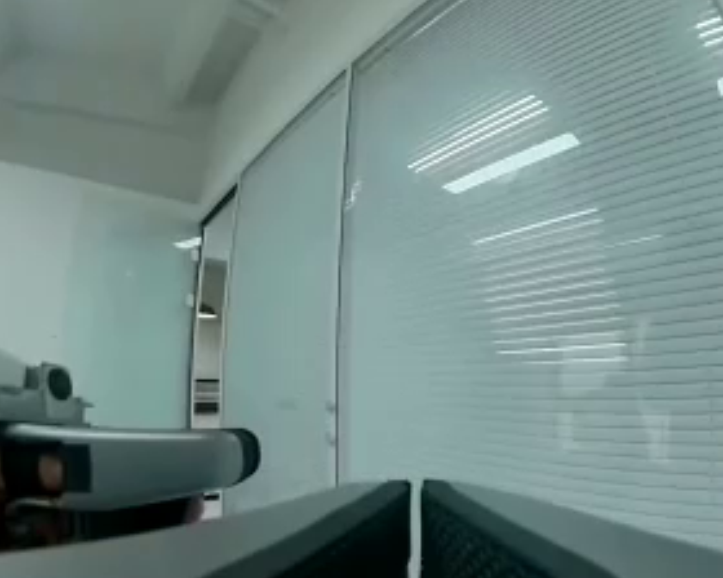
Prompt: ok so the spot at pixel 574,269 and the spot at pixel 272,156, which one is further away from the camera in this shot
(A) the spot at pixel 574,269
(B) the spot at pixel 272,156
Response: (B) the spot at pixel 272,156

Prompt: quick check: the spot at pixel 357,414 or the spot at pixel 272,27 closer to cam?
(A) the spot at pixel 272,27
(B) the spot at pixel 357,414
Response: (B) the spot at pixel 357,414

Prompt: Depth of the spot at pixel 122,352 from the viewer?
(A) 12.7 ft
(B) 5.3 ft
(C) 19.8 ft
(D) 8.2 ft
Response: (D) 8.2 ft

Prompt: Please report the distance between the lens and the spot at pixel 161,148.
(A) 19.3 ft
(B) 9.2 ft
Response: (B) 9.2 ft

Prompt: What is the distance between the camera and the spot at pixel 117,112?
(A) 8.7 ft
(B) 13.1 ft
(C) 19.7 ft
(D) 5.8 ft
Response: (A) 8.7 ft

